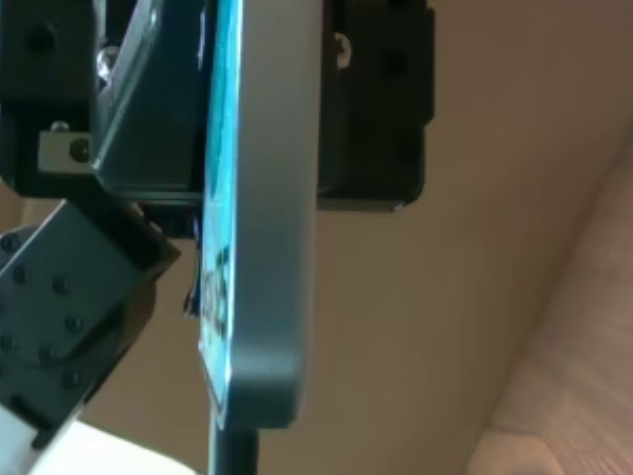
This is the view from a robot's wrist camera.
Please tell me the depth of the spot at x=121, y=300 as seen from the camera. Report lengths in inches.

It's about 9.0in away.

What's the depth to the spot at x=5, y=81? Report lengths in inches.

Its depth is about 6.0in.

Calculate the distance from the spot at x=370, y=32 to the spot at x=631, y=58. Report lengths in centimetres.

roughly 67.4cm

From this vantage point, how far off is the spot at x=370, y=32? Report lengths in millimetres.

Around 166mm.

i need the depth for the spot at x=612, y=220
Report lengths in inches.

Roughly 28.5in.

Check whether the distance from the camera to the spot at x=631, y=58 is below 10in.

No.

